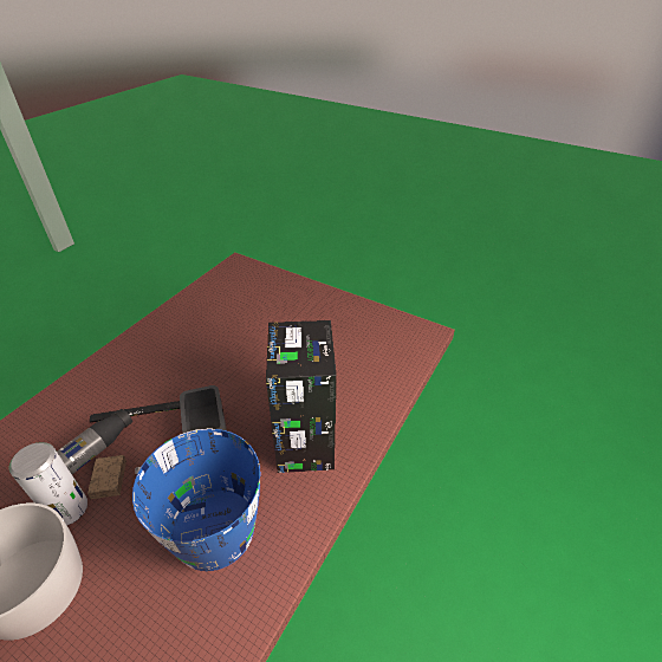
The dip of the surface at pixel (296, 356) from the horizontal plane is 0 deg.
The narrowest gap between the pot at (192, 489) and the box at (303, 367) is 1.8 in.
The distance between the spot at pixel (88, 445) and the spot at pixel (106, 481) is 2.7 in.
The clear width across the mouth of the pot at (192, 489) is 5.9 in.
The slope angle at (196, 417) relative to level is 0 deg.
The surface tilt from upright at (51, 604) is 7 deg.
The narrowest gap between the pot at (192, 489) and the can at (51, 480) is 4.6 in.
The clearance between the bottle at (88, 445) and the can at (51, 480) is 0.5 in.
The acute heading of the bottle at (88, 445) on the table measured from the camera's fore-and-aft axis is 35 deg.
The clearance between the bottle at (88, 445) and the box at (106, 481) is 0.3 in.
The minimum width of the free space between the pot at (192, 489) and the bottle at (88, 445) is 6.7 in.
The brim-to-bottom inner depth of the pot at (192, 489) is 4.9 in.
